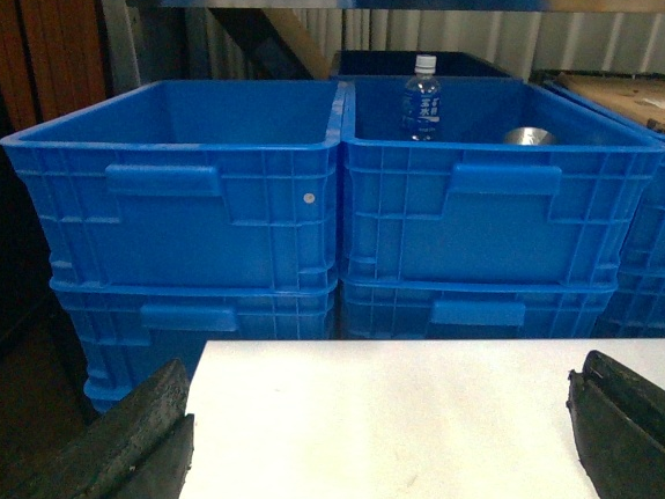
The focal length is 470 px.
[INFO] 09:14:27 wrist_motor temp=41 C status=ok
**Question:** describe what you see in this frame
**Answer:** Stacked blue plastic crates stand behind a white surface, with a clear bottle with a blue label and a shiny metallic object in the right-hand one, and two dark gripper fingers show at the bottom corners.

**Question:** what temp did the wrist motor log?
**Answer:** 41 C

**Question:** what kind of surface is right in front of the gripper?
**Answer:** a plain white, flat tabletop

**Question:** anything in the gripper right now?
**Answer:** No, the fingers are open with nothing between them.

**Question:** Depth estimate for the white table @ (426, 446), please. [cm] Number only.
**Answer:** 37.9

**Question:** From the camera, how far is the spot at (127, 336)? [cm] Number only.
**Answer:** 52.6

